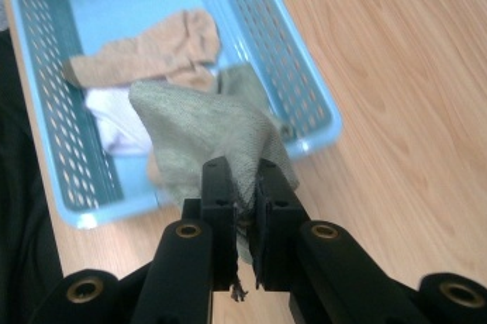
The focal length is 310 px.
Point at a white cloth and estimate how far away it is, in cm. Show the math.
Pixel: (121, 130)
Edge pixels: (105, 88), (131, 154)
Apparent span = √((131 − 105)² + (154 − 88)²) = 71 px
Actual span ≈ 6.8 cm
Distance from the camera = focal length × actual span ÷ apparent span = 310 × 6.8 ÷ 71 = 29.7 cm
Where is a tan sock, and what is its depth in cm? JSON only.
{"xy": [168, 52], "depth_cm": 31.6}
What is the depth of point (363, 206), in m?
0.291
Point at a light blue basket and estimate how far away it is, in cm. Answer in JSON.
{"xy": [103, 189], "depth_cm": 28.5}
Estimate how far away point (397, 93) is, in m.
0.323
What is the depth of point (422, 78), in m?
0.328
